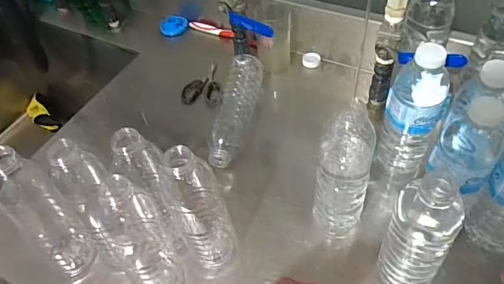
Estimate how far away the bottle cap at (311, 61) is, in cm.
76.5
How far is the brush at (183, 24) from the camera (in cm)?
86.4
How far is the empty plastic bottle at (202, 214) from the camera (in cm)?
48.4
